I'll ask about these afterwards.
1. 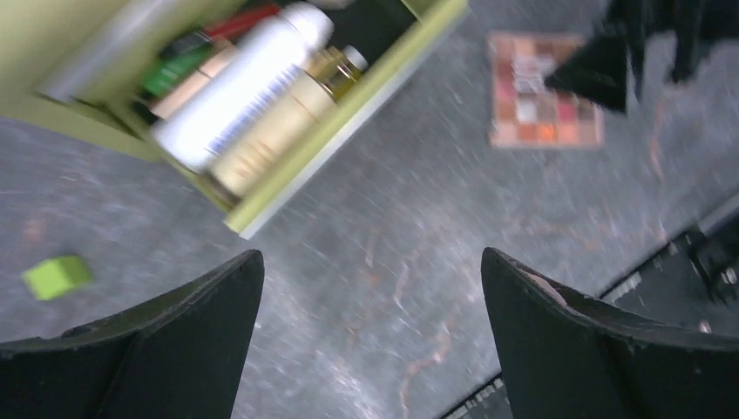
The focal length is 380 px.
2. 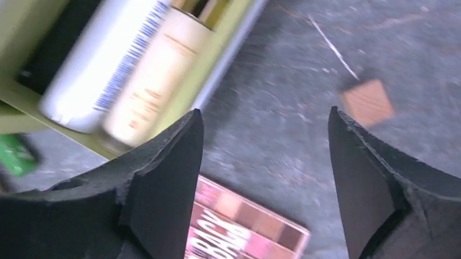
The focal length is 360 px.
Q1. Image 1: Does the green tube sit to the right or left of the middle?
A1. Left.

